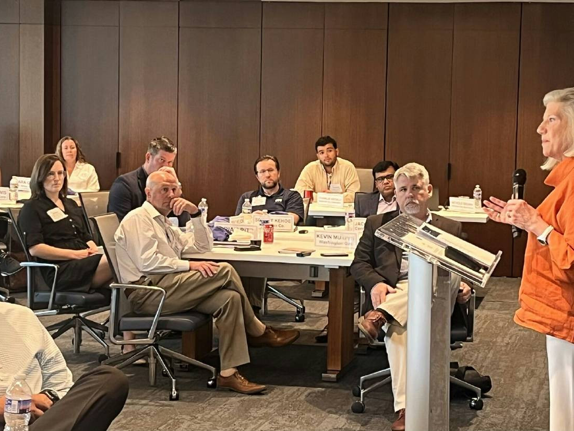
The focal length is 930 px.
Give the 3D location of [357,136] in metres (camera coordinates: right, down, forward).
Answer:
(0.79, -0.89, 10.46)

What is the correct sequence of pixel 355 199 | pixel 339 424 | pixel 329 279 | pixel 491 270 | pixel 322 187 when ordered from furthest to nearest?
pixel 322 187 > pixel 355 199 > pixel 329 279 > pixel 339 424 > pixel 491 270

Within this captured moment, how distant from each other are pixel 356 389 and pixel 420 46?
5859 mm

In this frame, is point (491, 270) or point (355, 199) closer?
point (491, 270)

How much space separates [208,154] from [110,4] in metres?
2.07

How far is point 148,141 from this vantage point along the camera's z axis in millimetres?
10843

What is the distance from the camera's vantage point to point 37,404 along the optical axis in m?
3.05

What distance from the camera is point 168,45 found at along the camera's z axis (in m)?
10.7

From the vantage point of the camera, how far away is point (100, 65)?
427 inches

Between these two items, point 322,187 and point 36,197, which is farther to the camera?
point 322,187

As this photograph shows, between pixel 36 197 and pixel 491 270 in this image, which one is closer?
pixel 491 270

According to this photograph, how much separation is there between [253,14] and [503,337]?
518 cm

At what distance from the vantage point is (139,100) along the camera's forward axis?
10834 millimetres

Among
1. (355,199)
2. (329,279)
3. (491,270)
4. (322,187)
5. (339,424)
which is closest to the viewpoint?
(491,270)

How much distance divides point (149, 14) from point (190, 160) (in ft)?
5.70

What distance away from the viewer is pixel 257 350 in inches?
252

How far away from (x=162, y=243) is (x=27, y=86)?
5.82 metres

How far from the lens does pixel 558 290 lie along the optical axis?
3469mm

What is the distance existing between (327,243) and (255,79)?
506 centimetres

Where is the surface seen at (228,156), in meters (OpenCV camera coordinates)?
(-0.68, -0.68, 10.78)

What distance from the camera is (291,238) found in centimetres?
651

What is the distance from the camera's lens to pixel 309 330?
280 inches

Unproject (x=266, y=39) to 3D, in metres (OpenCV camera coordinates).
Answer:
(-0.23, -1.99, 10.55)
